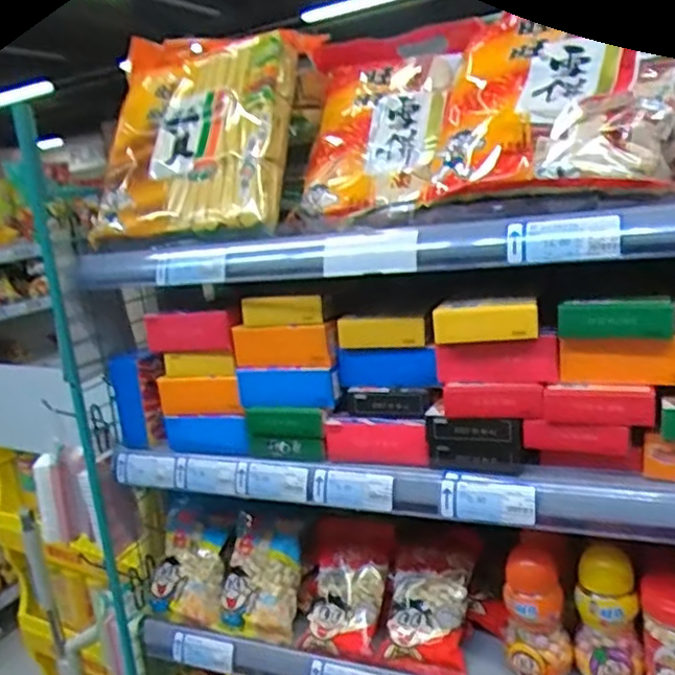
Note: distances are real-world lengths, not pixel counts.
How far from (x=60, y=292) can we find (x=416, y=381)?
45.1cm

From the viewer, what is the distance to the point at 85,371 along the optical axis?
0.868 m

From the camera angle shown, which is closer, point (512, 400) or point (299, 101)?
point (512, 400)

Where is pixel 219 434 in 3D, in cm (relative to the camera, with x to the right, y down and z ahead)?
(-14.8, 12.2, 83.6)

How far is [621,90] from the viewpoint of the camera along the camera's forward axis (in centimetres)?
58.9

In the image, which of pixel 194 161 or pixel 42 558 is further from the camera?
pixel 42 558

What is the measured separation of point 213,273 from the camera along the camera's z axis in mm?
718

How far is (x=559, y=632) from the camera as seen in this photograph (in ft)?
2.369

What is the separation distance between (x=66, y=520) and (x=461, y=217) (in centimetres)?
70.1

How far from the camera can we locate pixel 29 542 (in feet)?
4.051

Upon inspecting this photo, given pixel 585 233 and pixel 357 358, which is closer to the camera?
pixel 585 233

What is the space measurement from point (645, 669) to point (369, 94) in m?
0.702

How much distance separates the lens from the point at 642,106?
0.563 m

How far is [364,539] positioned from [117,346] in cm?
43.5

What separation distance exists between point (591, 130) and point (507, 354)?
21.3cm

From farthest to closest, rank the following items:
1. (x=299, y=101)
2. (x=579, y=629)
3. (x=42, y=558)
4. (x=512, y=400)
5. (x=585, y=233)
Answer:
(x=42, y=558), (x=299, y=101), (x=579, y=629), (x=512, y=400), (x=585, y=233)

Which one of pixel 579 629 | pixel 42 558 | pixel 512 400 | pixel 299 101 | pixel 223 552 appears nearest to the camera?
pixel 512 400

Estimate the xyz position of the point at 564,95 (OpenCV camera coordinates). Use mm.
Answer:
(211, -225, 617)

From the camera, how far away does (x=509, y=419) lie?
2.106 ft

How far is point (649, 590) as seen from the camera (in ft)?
2.212

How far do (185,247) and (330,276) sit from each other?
0.207 meters

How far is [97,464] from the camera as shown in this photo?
2.948ft

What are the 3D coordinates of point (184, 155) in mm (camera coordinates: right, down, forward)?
(-183, -217, 791)
